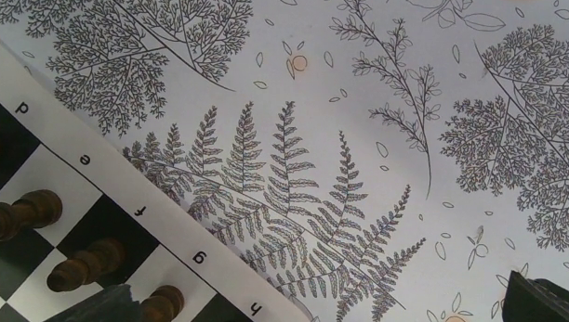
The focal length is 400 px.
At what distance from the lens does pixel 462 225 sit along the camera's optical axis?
0.193m

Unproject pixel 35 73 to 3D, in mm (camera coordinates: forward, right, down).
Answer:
(204, -120, -42)

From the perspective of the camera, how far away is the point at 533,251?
0.626ft

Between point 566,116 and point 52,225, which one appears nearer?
point 566,116

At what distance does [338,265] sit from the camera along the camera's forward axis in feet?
0.651

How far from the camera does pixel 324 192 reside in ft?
0.647

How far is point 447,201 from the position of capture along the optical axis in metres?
0.193

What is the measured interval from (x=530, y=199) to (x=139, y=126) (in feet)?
0.650

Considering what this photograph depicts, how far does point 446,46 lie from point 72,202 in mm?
199

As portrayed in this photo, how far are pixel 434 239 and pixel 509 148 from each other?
59mm

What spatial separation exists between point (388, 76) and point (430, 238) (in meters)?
0.084

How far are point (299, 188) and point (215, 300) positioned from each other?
7.0 cm

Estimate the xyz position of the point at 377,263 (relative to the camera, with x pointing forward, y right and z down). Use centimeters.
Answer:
(19.7, 4.7, 5.2)

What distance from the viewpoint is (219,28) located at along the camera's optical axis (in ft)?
0.647

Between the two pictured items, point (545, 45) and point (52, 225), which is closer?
point (545, 45)

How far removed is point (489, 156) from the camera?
19.0 centimetres

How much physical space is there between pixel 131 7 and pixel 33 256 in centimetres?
13.2

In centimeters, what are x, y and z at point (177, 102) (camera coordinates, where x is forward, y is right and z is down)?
(20.0, -5.2, -2.8)

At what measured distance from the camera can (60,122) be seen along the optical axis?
20.3cm

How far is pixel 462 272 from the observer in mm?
194
